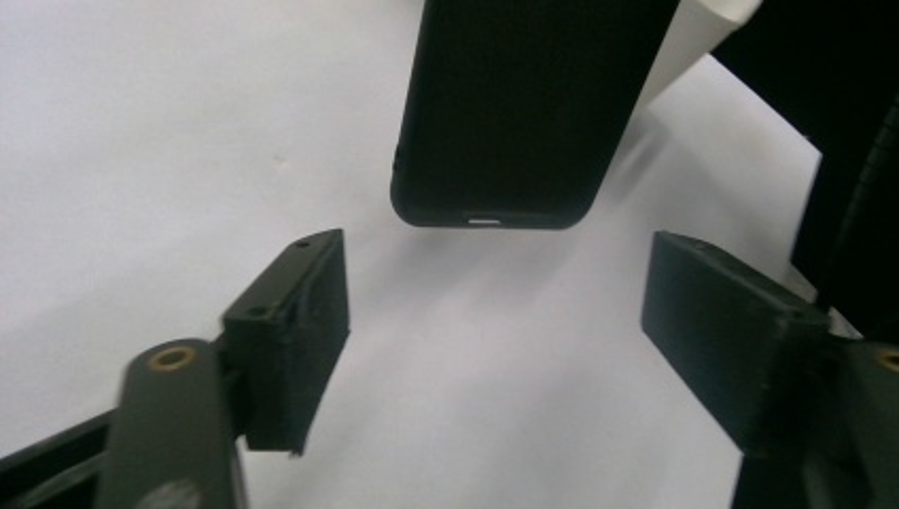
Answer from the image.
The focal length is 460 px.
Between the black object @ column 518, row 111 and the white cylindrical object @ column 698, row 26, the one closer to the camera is the black object.
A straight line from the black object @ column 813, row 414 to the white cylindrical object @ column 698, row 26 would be 203mm long.
